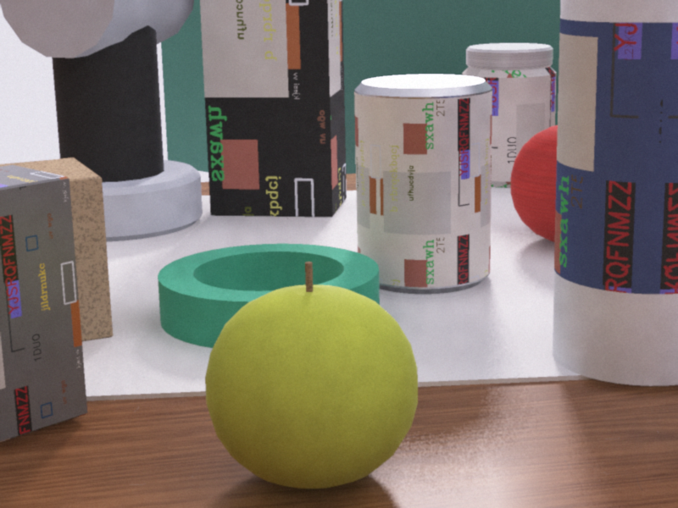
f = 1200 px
1. I'm trying to figure out if the can seen at 425,180 or the point at 352,33 is closer to the camera. Which?
the can seen at 425,180
2. what's the gap in depth from the point at 626,437 to the point at 401,260
179 mm
3. what depth is the point at 123,461 at
446 mm
4. Who's closer to the camera, the point at 234,431 or the point at 570,74?
the point at 234,431
5. Give the depth of the point at 82,212 relative to the camera.
562 mm
6. The can seen at 425,180 from the point at 352,33, distance?
4789 mm
7. Length of the straight line joining the point at 123,461 and the point at 570,74?
237 mm
